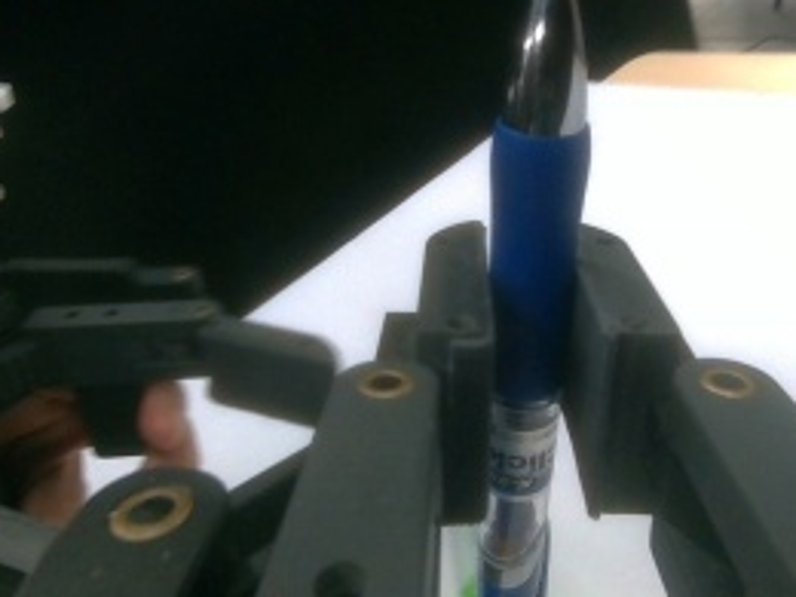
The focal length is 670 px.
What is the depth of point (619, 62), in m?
1.445
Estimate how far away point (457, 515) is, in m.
0.075
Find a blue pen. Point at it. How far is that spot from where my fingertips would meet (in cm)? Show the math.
Where the fingertips would meet: pixel (514, 268), depth ≈ 11.2 cm
Blue pen: pixel (534, 322), depth ≈ 8.6 cm
Ahead = object depth − fingertip depth = 8.6 − 11.2 = -2.6 cm
Right of the fingertips ≈ 0.1 cm
Down from the fingertips ≈ 0.5 cm
Distance = √(ahead² + right² + down²) = √((-2.6)² + 0.1² + 0.5²) = 2.6 cm
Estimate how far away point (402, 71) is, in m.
1.202
